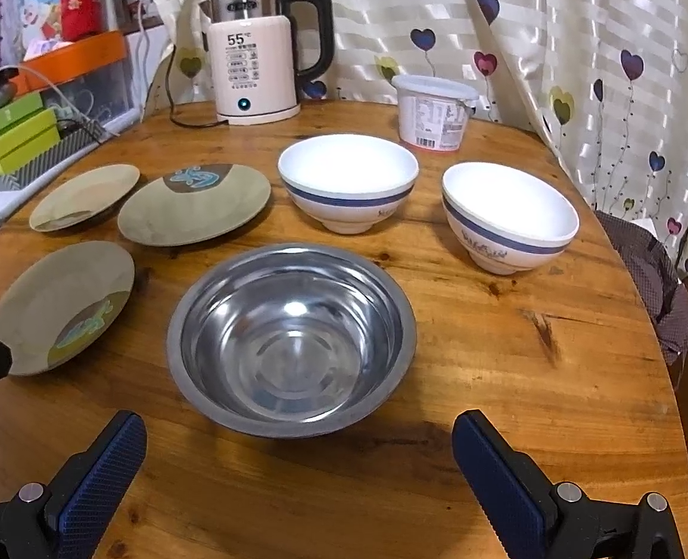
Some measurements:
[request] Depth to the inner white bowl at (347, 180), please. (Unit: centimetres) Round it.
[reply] About 32 cm
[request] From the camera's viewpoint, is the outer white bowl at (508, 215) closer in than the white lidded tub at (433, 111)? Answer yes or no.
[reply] Yes
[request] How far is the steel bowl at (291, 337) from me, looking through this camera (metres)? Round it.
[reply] About 0.22 m
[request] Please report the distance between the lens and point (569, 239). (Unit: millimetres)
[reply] About 221 mm
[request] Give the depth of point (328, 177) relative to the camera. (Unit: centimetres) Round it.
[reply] About 31 cm
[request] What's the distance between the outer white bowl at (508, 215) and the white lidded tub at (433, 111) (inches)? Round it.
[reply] About 8 in
